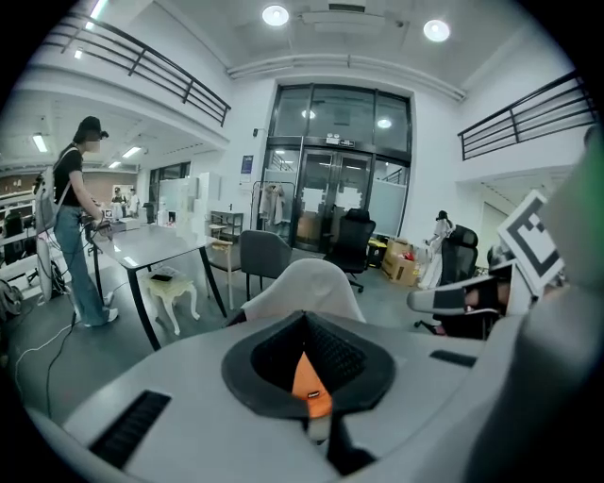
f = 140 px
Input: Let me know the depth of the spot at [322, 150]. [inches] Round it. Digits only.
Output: 118
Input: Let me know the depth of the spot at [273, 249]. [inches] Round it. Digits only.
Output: 41
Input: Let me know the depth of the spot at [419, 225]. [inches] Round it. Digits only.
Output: 100
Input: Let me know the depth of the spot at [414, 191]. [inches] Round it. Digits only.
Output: 97
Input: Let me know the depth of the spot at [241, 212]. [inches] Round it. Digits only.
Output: 128
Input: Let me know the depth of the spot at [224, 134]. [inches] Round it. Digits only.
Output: 111
